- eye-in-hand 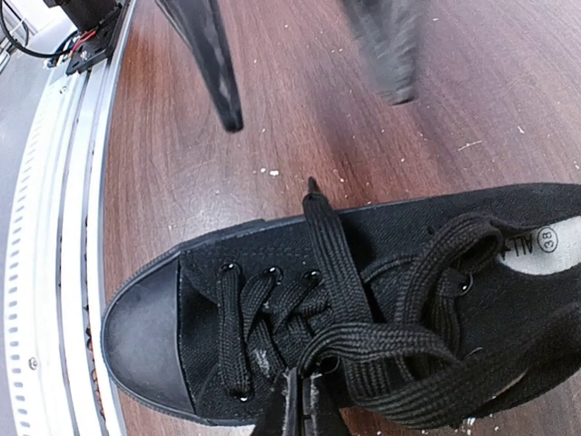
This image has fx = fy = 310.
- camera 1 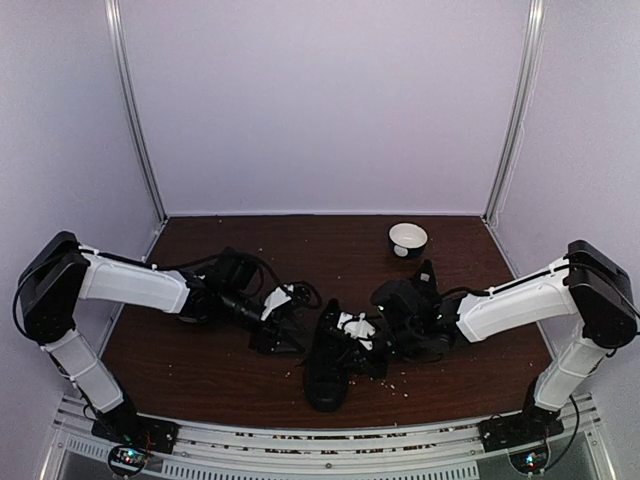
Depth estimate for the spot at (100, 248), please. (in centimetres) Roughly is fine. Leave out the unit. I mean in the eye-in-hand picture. 18
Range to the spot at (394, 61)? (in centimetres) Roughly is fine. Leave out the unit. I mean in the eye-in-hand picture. 8
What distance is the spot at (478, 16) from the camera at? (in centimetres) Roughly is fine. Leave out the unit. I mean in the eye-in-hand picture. 20
